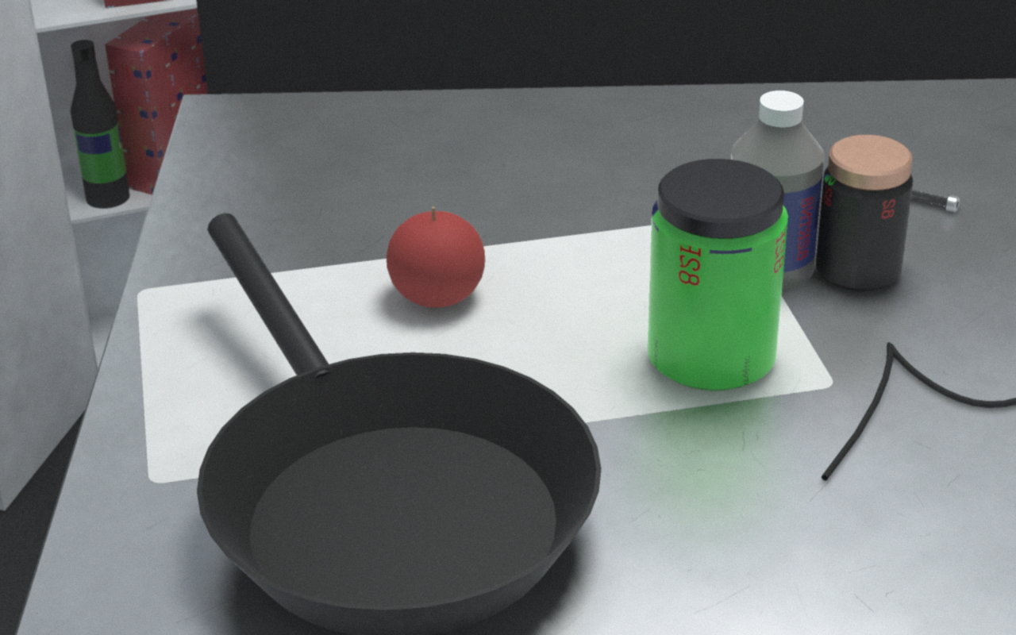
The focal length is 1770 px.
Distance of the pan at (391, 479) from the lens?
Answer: 111.3 cm
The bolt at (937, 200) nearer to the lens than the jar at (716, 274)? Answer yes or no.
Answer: no
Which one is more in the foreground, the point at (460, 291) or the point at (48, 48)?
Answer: the point at (460, 291)
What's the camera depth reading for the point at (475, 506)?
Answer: 109.0 cm
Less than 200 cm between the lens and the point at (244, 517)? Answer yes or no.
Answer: yes
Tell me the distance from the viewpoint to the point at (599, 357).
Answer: 122.4 cm
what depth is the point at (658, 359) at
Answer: 119.5 cm
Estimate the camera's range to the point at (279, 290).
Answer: 119.7 cm
